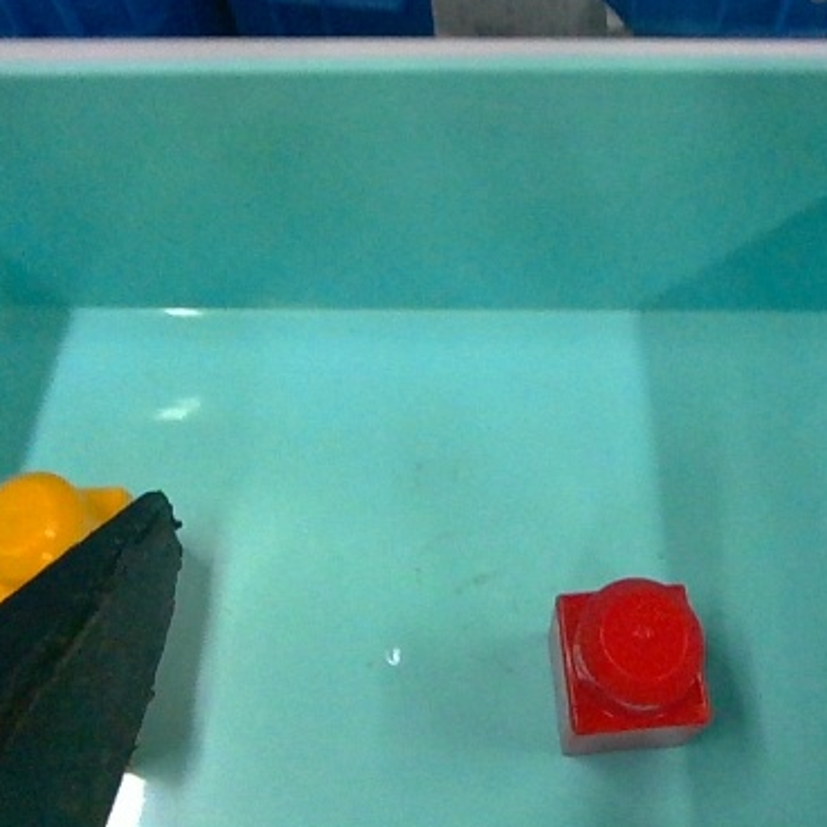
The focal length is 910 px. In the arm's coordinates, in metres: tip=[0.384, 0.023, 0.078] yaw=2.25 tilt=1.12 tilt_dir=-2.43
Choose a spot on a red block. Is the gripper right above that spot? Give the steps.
Red block: pixel (632, 666)
Where the gripper would land: (528, 753)
Gap right in the image ≈ 0.020 m
Gap up in the image ≈ 0.008 m
Image right, in the arm's axes = (cos(yaw), sin(yaw)) = (cos(2.25), sin(2.25)) = (-0.628, 0.778)
Image up, in the arm's axes = (-sin(yaw), cos(yaw)) = (-0.778, -0.628)
Move = gap right · image right + gap up · image up = 0.020 · (-0.628, 0.778) + 0.008 · (-0.778, -0.628) = (-0.019, 0.011) m
Goal = tip + move = (0.384, 0.023) + (-0.019, 0.011) = (0.365, 0.034) m
Distance to move = √((-0.019)² + 0.011²) = 0.022 m
Lined up (within 0.02 m)? 0.022 ≥ 0.02, so no
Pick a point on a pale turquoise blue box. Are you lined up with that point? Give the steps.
Pale turquoise blue box: pixel (410, 194)
Where the gripper would land: (528, 753)
Gap right in the image ≈ -0.031 m
Gap up in the image ≈ 0.132 m
Image right, in the arm's axes = (cos(yaw), sin(yaw)) = (cos(2.25), sin(2.25)) = (-0.628, 0.778)
Image up, in the arm's axes = (-sin(yaw), cos(yaw)) = (-0.778, -0.628)
Move = gap right · image right + gap up · image up = -0.031 · (-0.628, 0.778) + 0.132 · (-0.778, -0.628) = (-0.083, -0.107) m
Goal = tip + move = (0.384, 0.023) + (-0.083, -0.107) = (0.301, -0.084) m
Distance to move = √((-0.083)² + (-0.107)²) = 0.135 m
Lined up (within 0.02 m)? 0.135 ≥ 0.02, so no
